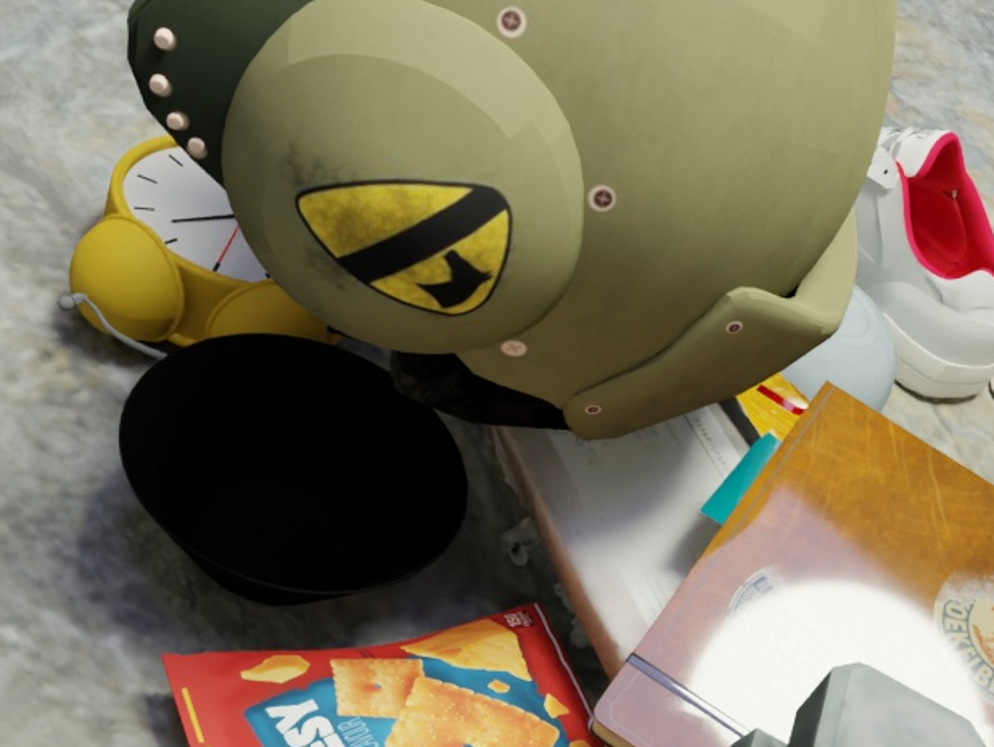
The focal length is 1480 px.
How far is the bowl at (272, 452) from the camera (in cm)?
54.4
